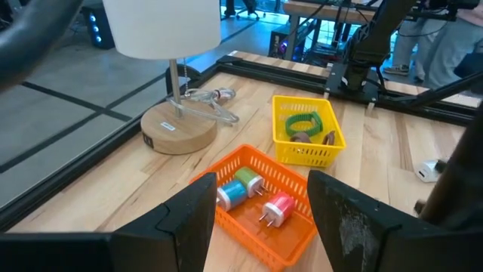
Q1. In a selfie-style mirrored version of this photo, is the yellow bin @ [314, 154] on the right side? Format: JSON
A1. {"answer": "no"}

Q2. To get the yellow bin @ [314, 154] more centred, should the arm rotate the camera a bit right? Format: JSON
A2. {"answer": "yes"}

